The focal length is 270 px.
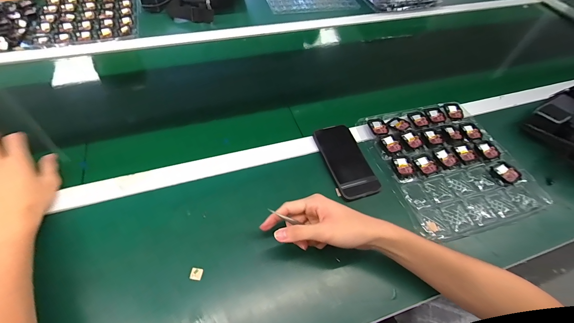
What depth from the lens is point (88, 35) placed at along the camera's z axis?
0.715 meters

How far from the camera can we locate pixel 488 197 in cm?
49.9

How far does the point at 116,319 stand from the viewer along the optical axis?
15.31 inches

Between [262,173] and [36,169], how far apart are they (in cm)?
36.1

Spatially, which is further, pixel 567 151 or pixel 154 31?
pixel 154 31

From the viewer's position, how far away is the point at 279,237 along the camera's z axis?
37.4 cm

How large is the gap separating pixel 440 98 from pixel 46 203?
3.275 feet

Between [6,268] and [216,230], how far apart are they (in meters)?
0.251

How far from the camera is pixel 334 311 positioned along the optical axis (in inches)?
15.91

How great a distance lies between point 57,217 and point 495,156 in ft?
2.553

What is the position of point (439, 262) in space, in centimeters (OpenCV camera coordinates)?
(20.4, 13.5, 36.5)

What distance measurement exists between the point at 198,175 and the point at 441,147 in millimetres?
482

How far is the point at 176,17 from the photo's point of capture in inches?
32.93

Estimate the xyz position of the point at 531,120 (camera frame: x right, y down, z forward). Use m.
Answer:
(0.519, -0.088, 0.581)

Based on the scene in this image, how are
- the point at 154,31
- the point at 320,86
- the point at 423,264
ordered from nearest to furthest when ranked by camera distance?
1. the point at 423,264
2. the point at 154,31
3. the point at 320,86

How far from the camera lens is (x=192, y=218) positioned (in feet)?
1.483

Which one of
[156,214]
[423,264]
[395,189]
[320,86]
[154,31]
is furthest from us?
[320,86]

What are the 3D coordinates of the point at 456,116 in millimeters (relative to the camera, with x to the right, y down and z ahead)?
(374, -99, 603)

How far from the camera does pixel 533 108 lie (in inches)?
23.19

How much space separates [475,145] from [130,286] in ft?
2.195

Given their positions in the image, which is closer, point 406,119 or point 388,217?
point 388,217

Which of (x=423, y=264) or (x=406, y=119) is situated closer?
(x=423, y=264)

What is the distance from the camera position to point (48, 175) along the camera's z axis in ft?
1.476
